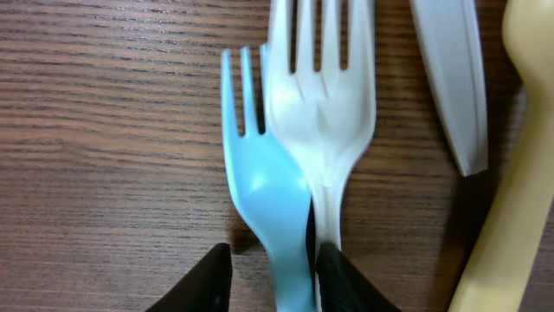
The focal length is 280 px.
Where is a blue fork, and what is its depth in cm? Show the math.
Pixel: (268, 185)
Opposite edges: (231, 196), (299, 168)
Span in the image = sqrt((299 - 231)**2 + (196 - 168)**2) = 74 px
Actual span ~ 2.4 cm
Depth = focal length * actual span / span in the image = 280 * 2.4 / 74 = 9.1 cm
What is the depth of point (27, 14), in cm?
8.1
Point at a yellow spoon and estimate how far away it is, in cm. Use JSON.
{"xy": [493, 282], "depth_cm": 9.1}
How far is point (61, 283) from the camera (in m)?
0.114
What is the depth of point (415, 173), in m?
0.089
